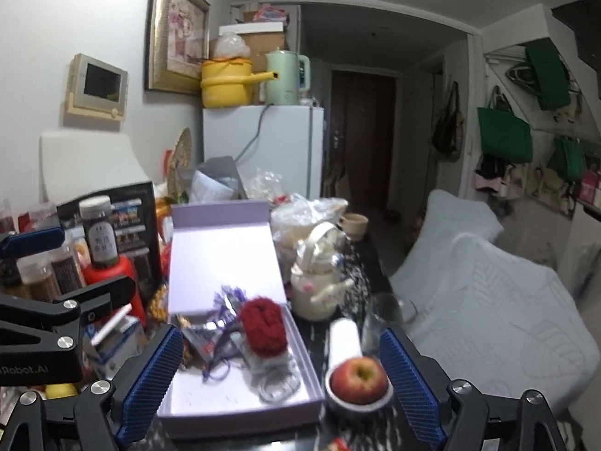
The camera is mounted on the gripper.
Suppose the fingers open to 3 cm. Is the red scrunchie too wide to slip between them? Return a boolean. True
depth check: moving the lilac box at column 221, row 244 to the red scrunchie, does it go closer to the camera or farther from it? Closer
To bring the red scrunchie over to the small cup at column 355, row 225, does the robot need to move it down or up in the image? Up
